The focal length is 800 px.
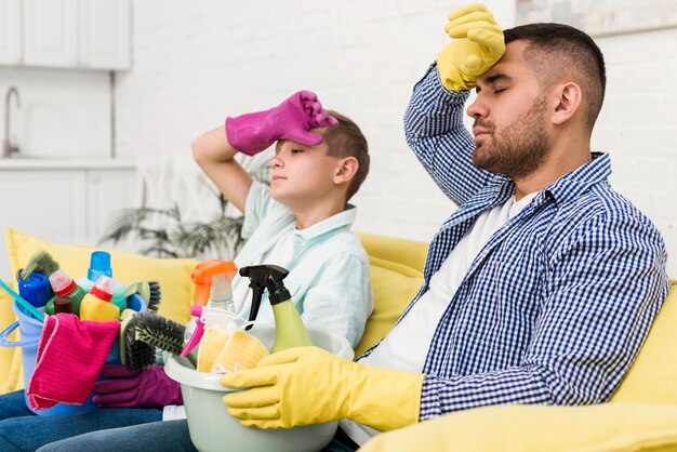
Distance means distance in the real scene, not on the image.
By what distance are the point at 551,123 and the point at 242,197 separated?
35.7 inches

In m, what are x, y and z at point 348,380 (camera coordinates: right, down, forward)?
(0.01, 0.21, 1.10)

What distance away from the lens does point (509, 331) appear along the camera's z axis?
123 cm

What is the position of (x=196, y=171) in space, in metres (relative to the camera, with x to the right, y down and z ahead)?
(-0.69, -0.26, 3.88)

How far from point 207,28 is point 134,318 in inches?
110

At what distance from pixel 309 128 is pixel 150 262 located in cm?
57

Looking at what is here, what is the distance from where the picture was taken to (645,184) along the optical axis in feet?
6.43

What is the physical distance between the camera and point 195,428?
3.73 feet

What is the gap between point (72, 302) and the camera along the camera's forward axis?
1412 mm

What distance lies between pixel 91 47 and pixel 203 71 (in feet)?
3.27

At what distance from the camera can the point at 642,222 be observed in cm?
120

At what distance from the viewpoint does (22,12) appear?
4230mm

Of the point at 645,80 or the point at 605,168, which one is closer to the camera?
the point at 605,168

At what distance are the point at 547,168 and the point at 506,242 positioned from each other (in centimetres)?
18

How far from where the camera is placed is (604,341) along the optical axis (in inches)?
42.2

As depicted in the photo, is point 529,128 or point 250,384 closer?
point 250,384

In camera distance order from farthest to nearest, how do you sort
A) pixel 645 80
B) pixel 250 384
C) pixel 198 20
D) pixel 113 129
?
1. pixel 113 129
2. pixel 198 20
3. pixel 645 80
4. pixel 250 384

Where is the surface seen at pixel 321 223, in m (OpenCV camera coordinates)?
(-0.04, -0.01, 1.71)

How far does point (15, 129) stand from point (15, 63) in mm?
467

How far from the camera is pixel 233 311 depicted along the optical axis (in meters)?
1.31

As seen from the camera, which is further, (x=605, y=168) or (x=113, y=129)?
(x=113, y=129)

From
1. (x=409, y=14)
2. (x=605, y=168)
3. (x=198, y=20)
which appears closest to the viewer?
(x=605, y=168)

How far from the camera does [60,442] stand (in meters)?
1.21
